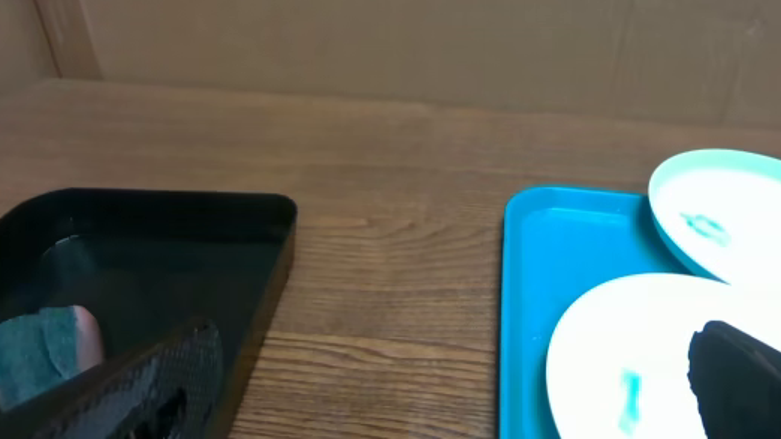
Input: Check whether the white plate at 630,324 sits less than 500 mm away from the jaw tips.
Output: yep
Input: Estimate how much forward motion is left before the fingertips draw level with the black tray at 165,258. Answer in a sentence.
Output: The approach depth from the fingertips to the black tray is about 210 mm.
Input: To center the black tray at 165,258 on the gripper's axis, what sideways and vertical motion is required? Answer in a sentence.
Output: To line the gripper up with the black tray at 165,258 in its own frame, it should move 209 mm left and 135 mm down.
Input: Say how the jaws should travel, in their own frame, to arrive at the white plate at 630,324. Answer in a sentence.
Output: The hand-frame displacement from the fingertips to the white plate at 630,324 is 111 mm right, 154 mm down and 167 mm forward.
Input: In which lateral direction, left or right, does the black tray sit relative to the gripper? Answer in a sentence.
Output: To bring the tool in line with the black tray, nudge it left.
